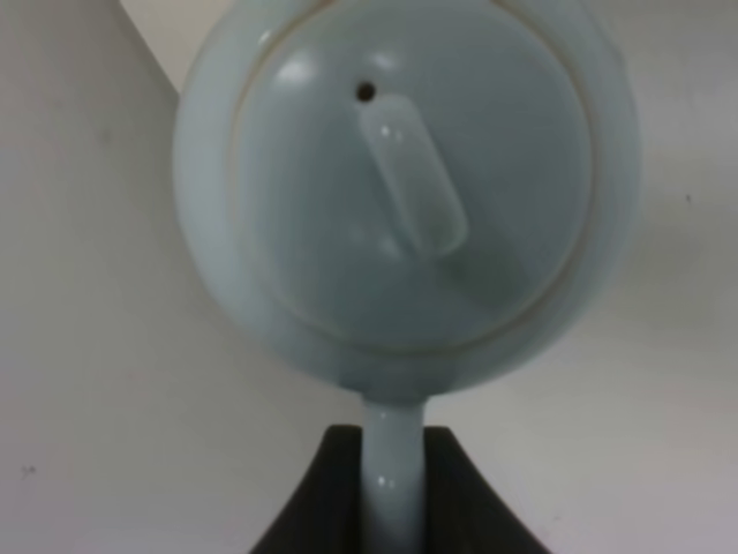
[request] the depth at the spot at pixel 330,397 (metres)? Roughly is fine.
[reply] Depth: 0.34 metres.
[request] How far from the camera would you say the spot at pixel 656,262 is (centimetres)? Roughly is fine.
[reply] 19 centimetres.
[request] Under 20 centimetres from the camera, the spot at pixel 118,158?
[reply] no
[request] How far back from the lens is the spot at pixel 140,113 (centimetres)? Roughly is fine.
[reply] I'd estimate 31 centimetres.
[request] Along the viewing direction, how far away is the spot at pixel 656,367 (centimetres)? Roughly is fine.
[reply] 21 centimetres, roughly.
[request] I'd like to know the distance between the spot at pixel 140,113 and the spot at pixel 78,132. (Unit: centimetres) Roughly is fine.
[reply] Roughly 3 centimetres in a straight line.
